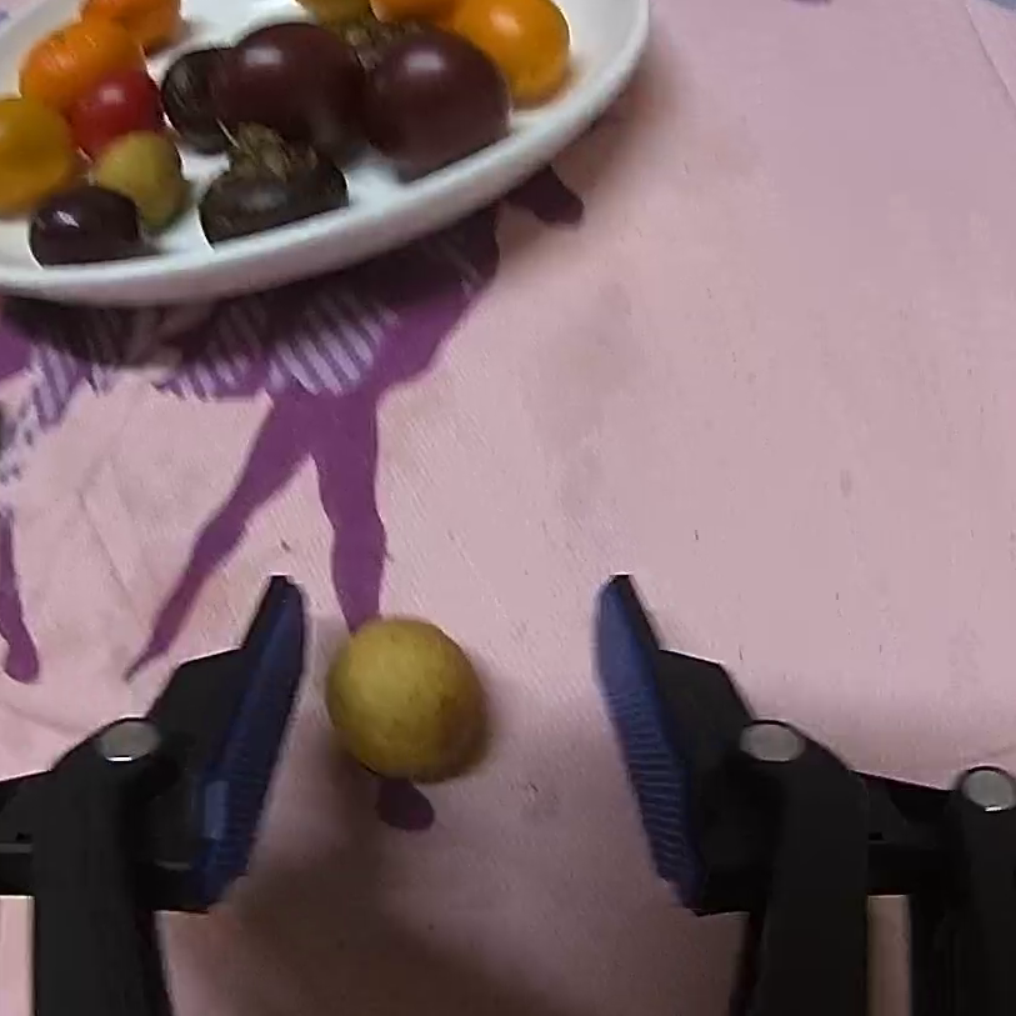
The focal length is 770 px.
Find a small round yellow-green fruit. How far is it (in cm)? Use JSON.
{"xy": [403, 692], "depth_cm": 11.2}
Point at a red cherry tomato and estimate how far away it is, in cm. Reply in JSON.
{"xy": [119, 105], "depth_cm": 20.2}
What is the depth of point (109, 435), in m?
0.170
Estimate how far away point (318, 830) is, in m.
0.115
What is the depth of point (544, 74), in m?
0.203
